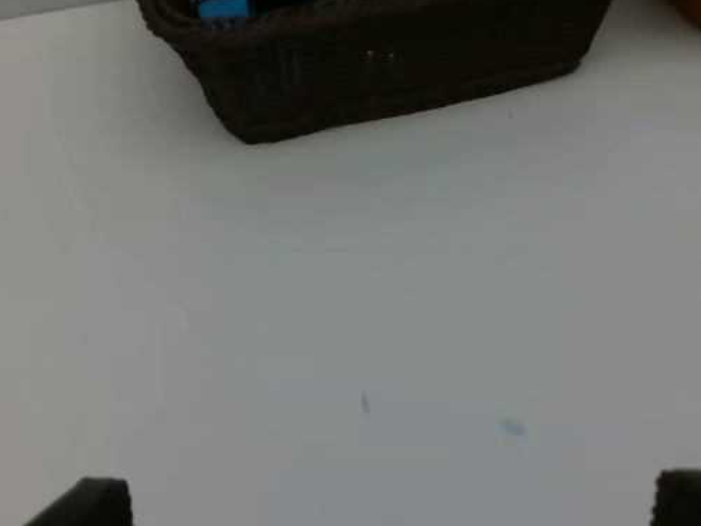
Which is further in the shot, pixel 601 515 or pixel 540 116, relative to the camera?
pixel 540 116

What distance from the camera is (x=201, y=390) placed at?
16.04 inches

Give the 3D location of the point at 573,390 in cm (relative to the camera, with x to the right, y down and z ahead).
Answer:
(10.4, 6.0, 39.8)

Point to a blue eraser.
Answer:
(225,7)

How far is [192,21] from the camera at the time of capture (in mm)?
429

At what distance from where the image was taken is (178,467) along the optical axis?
14.97 inches

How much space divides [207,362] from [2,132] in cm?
23.4

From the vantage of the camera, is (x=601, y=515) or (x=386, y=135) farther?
(x=386, y=135)

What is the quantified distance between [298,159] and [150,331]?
14.6cm

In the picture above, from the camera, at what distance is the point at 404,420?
1.282ft

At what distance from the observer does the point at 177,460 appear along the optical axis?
1.255ft

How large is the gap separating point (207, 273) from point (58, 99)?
191mm

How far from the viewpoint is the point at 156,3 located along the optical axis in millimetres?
441

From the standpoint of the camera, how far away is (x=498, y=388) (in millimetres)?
400

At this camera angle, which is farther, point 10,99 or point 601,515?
point 10,99

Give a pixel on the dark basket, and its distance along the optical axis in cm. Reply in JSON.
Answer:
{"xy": [387, 64], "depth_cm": 48.8}

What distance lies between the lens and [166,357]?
0.422 meters

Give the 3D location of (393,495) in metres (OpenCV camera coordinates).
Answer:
(0.019, 0.100, 0.366)

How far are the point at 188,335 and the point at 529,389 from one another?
169 millimetres
